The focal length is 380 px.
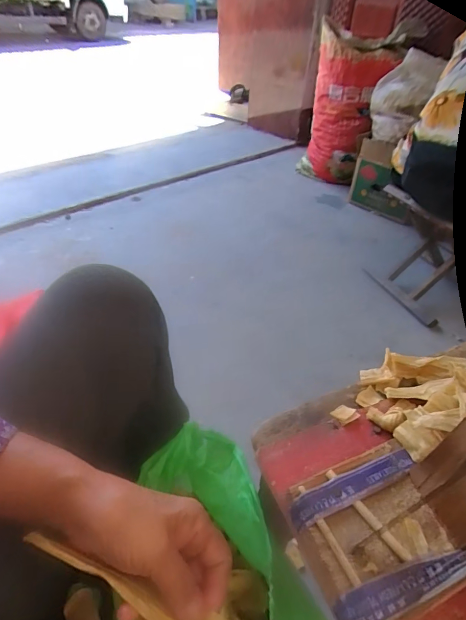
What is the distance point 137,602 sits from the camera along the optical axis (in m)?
0.254

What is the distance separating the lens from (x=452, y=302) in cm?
107.7

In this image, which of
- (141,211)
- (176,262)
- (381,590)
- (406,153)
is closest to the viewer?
(381,590)

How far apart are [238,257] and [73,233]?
613mm

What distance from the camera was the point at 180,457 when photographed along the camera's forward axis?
1.217 ft

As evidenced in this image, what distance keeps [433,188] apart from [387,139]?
590 millimetres

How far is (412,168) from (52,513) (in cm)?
107.5

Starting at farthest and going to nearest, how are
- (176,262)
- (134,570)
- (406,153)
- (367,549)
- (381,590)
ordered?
(176,262) → (406,153) → (134,570) → (367,549) → (381,590)

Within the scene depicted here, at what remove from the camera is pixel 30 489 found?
0.259 metres

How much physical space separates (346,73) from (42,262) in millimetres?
1388

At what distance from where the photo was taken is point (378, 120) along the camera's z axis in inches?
58.09

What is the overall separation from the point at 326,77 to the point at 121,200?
100.3 cm

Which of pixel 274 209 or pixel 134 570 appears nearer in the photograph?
pixel 134 570

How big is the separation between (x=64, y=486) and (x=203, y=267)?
1032 mm

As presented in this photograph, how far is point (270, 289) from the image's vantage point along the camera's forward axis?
1171mm

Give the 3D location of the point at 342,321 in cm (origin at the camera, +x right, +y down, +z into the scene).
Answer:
(32.0, 3.4, 111.7)

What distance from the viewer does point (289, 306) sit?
113.7 centimetres

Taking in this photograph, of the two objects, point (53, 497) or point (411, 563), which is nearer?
point (411, 563)

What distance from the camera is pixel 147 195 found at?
5.453ft

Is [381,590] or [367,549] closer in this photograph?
[381,590]

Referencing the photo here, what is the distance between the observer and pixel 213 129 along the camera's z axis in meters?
2.571

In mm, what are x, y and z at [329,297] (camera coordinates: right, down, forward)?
(292, -37, 1160)

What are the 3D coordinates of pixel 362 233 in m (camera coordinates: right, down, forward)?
(0.506, -0.299, 1.493)
